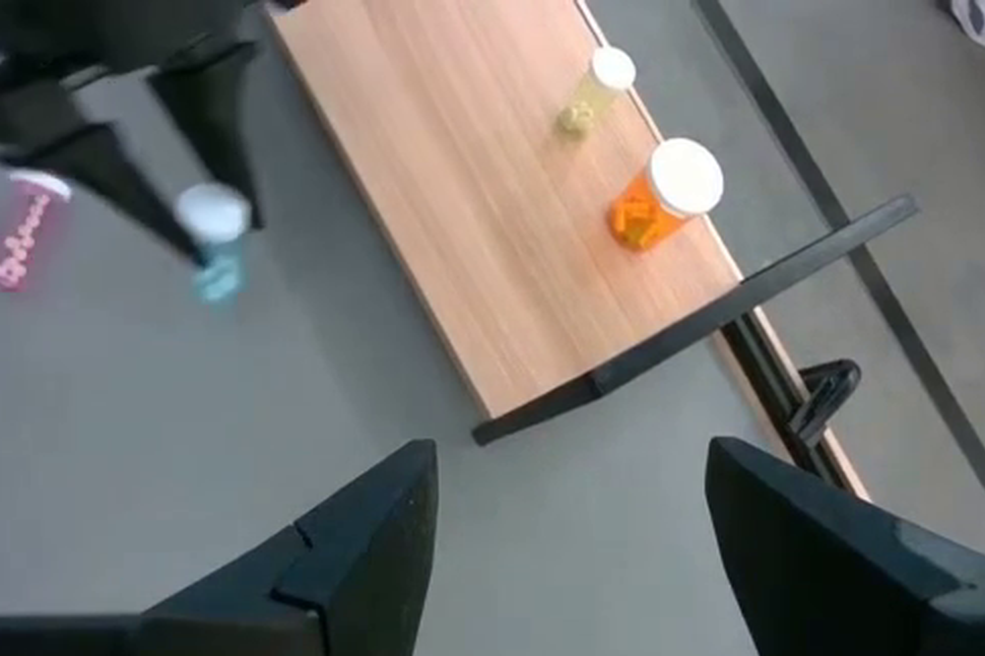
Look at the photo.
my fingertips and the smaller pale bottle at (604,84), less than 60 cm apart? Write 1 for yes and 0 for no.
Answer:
1
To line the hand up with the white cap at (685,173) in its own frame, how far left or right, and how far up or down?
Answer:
right 7.6 cm, up 2.5 cm
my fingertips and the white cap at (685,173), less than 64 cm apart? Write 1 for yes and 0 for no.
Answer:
1
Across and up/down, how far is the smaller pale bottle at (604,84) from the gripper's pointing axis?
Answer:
right 3.3 cm, up 7.1 cm
